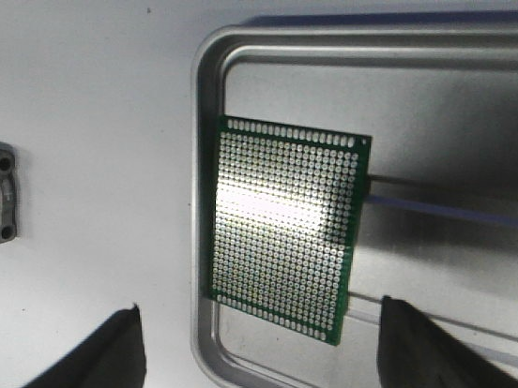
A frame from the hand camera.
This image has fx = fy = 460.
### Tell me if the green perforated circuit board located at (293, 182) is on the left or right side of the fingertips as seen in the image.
right

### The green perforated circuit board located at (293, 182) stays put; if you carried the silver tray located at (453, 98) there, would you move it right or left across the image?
left

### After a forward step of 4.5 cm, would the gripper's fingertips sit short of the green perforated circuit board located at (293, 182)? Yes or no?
yes

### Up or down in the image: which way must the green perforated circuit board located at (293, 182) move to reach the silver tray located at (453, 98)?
up

